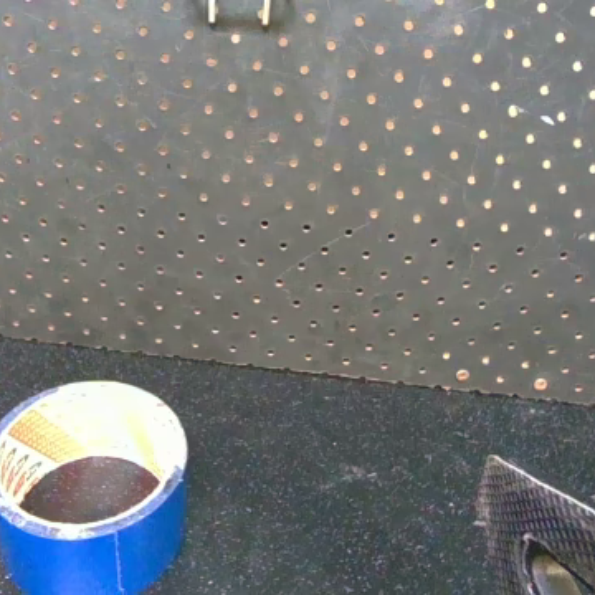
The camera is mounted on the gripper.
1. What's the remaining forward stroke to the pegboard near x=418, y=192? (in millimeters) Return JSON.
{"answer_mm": 237}
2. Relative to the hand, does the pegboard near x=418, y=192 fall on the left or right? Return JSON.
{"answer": "right"}
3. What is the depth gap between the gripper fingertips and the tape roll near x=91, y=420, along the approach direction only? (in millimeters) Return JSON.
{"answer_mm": 145}
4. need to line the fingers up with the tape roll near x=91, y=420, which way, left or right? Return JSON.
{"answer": "left"}
